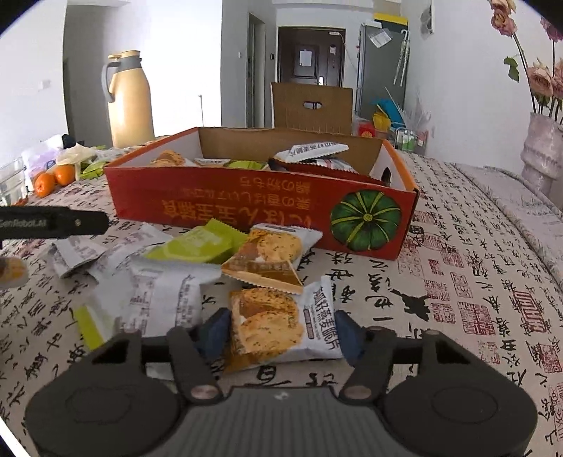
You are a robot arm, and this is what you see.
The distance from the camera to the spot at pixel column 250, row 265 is 0.17 m.
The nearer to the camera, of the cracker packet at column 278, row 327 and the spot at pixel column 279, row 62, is the cracker packet at column 278, row 327.
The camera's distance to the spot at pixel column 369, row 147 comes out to 0.37 m.
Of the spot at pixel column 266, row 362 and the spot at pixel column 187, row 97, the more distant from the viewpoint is the spot at pixel column 187, row 97.
